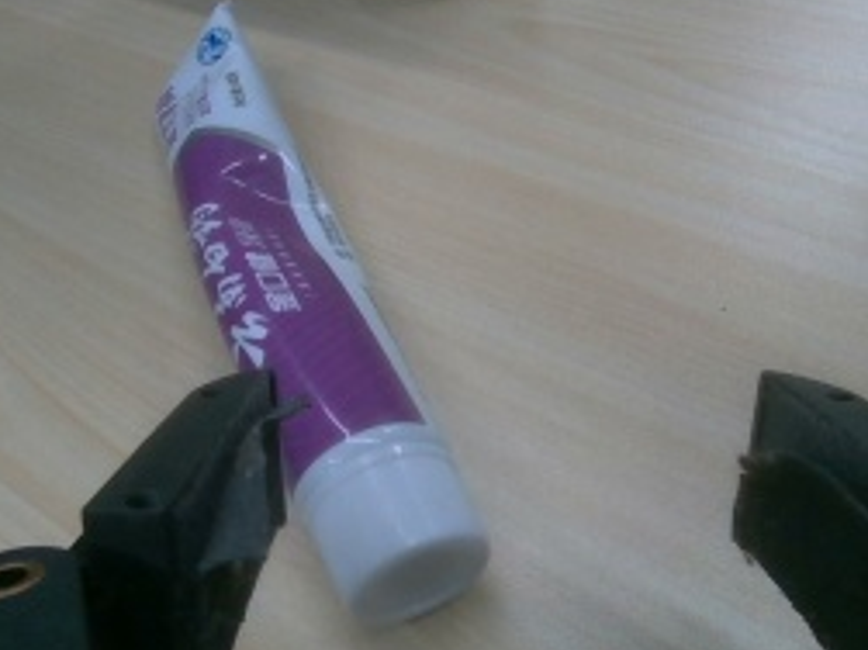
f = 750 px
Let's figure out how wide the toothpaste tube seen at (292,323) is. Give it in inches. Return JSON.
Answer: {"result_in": 1.2}
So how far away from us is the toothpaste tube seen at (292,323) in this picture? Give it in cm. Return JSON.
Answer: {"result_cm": 14.7}
